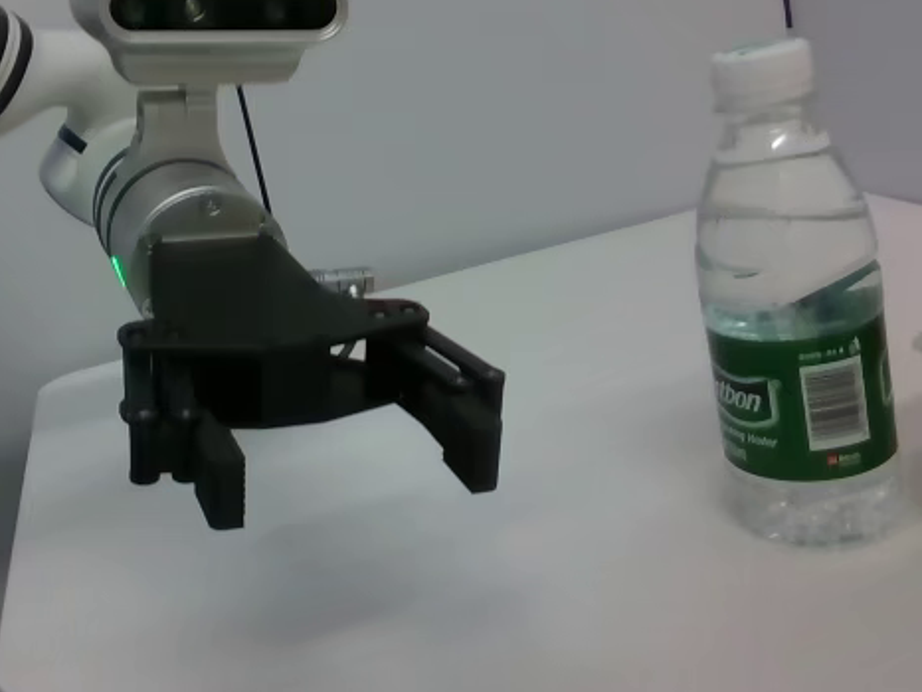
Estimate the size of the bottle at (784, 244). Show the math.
Physical size ≈ 18.0 cm
Opposite edges: (757, 46), (827, 545)
Size in the image = √((827 - 757)² + (545 - 46)²) = 504 px
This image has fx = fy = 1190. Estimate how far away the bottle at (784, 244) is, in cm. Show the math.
Distance = focal length × physical size / size in the image = 1190 × 18.0 / 504 = 42.5 cm
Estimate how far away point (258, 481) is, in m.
0.599
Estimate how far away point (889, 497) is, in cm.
42.8
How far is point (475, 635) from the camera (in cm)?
42.9
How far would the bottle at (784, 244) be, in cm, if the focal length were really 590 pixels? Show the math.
Distance = focal length × physical size / size in the image = 590 × 18.0 / 504 = 21.1 cm
